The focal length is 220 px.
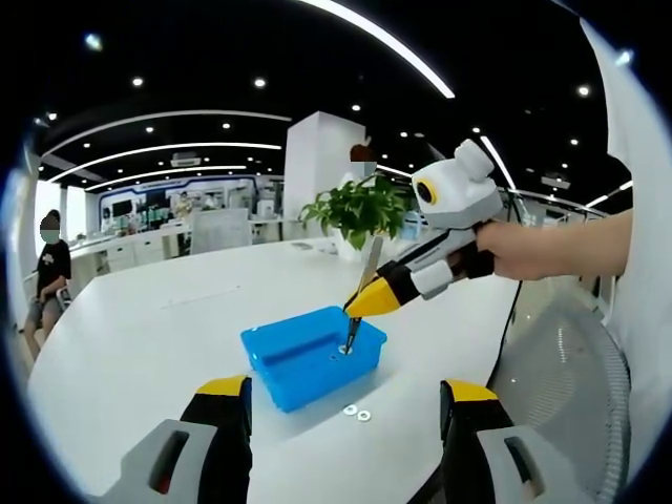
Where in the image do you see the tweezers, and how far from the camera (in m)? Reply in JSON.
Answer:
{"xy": [366, 271], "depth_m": 0.208}

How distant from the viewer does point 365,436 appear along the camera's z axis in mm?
189

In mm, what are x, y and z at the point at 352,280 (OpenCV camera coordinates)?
(11, 20, 655)

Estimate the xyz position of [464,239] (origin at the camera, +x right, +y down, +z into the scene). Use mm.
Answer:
(98, -29, 169)

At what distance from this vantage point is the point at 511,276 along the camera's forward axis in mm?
184

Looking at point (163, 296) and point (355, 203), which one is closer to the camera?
point (163, 296)

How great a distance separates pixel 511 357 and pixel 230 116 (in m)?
4.323

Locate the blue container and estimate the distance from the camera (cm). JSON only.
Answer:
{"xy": [295, 360], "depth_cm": 30.3}

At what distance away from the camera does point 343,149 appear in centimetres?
305.0

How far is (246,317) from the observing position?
0.413 m

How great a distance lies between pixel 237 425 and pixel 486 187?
0.235 metres

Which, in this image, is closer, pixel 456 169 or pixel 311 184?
pixel 456 169

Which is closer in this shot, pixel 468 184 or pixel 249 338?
pixel 468 184

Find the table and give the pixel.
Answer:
(159, 315)

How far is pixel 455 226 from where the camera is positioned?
182 millimetres

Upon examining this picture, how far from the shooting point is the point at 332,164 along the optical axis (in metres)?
2.994

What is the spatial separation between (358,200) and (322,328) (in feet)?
1.657

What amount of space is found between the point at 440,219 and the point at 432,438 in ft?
0.763

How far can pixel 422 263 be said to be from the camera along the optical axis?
7.04 inches

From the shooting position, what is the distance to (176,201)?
3.637 m
